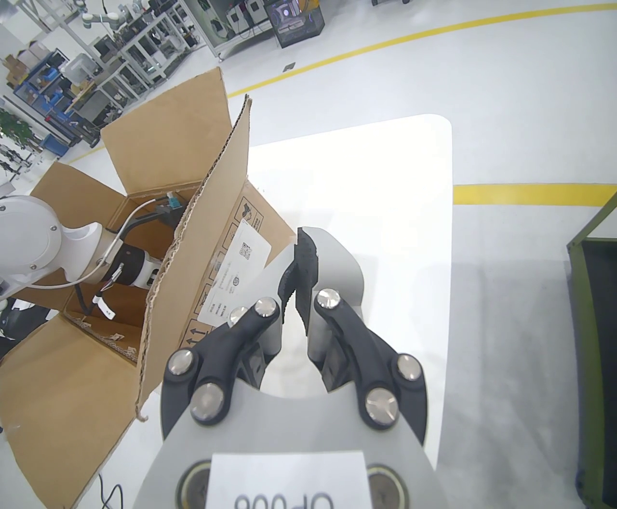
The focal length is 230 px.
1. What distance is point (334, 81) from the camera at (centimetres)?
176.6
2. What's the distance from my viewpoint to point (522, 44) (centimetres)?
115.1
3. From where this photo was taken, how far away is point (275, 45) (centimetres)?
262.7
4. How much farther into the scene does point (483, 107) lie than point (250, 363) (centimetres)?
101.5
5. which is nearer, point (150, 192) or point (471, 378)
point (150, 192)
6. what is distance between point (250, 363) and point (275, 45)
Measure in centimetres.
352.0
